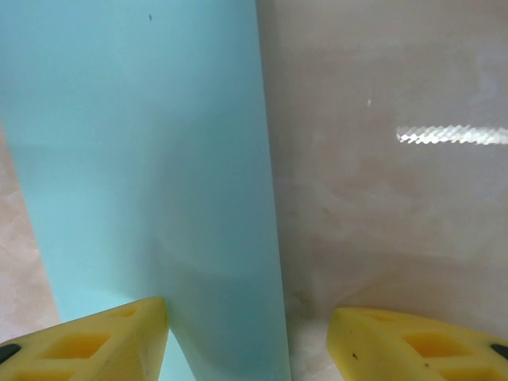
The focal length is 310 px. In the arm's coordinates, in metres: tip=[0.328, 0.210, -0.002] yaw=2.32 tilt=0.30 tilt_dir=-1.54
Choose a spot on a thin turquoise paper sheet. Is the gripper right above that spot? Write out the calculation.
Thin turquoise paper sheet: pixel (132, 118)
Going straight down, the gripper lands at: (256, 311)
Error right in the image ≈ -0.030 m
Error up in the image ≈ 0.056 m
Image right, in the arm's axes = (cos(yaw), sin(yaw)) = (cos(2.32), sin(2.32)) = (-0.681, 0.732)
Image up, in the arm's axes = (-sin(yaw), cos(yaw)) = (-0.732, -0.681)
Move = error right * image right + error up * image up = -0.030 * (-0.681, 0.732) + 0.056 * (-0.732, -0.681) = (-0.021, -0.060) m
Goal = tip + move = (0.328, 0.210) + (-0.021, -0.060) = (0.307, 0.150) m
Distance to move = sqrt((-0.021)^2 + (-0.060)^2) = 0.064 m
Lined up (within 0.02 m)? 0.064 >= 0.02, so no
